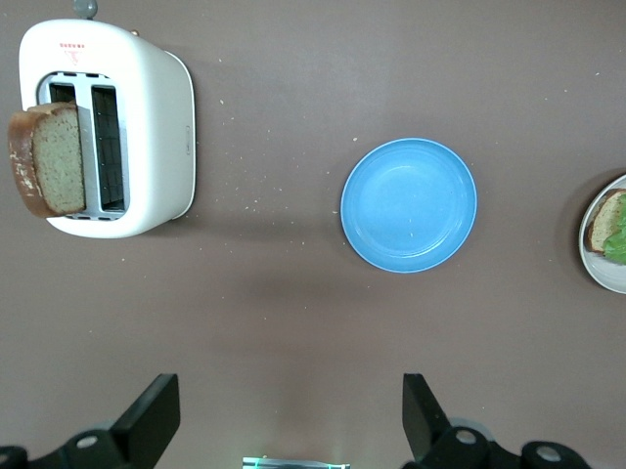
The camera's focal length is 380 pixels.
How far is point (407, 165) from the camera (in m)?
0.548
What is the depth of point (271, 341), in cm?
62.8
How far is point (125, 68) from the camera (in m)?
0.375
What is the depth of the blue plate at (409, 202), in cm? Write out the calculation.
Actual span ≈ 19.7 cm
Opposite edges: (359, 254), (457, 156)
Span in pixels = √((457 - 359)² + (254 - 156)²) = 139 px
Depth = focal length × actual span / span in pixels = 380 × 19.7 / 139 = 53.9 cm
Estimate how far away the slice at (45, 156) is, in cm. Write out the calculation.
Actual span ≈ 10.2 cm
Opposite edges: (41, 105), (50, 216)
Span in pixels = √((50 - 41)² + (216 - 105)²) = 111 px
Depth = focal length × actual span / span in pixels = 380 × 10.2 / 111 = 34.9 cm
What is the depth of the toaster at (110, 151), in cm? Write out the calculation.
Actual span ≈ 21.7 cm
Opposite edges: (102, 22), (116, 238)
Span in pixels = √((116 - 102)² + (238 - 22)²) = 216 px
Depth = focal length × actual span / span in pixels = 380 × 21.7 / 216 = 38.2 cm
